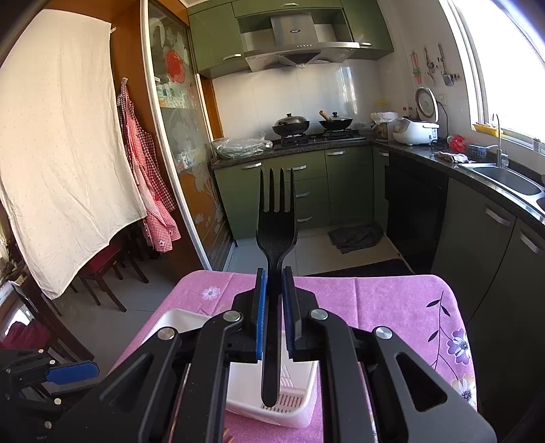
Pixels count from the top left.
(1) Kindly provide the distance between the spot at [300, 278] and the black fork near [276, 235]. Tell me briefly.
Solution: Approximately 301 millimetres.
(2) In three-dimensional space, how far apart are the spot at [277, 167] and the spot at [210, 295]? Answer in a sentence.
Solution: The distance is about 1309 millimetres.
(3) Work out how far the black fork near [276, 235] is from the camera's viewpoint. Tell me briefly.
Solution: Estimated at 130 millimetres.
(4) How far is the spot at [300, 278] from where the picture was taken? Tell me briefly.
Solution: Close to 408 millimetres.
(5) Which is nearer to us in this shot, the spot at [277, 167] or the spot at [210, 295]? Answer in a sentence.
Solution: The spot at [210, 295] is nearer the lens.
